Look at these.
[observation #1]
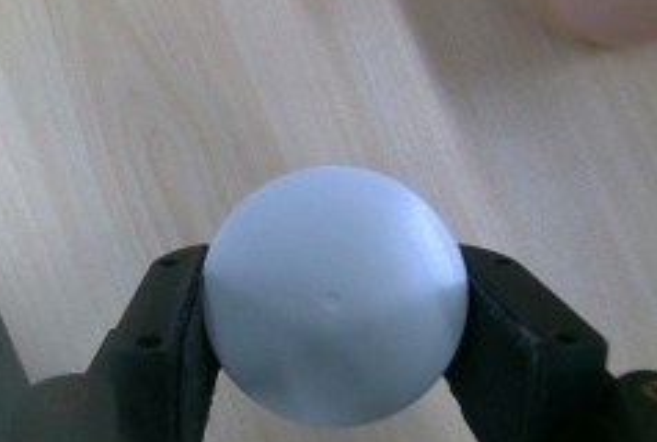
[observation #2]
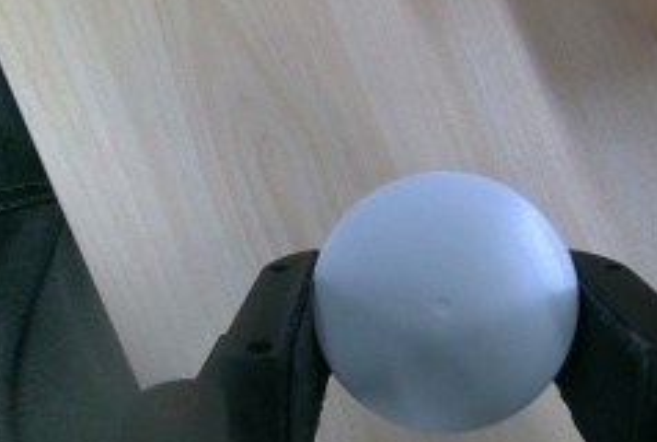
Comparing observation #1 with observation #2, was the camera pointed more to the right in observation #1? yes
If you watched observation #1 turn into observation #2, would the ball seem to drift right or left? right
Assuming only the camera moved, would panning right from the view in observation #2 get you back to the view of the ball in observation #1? yes
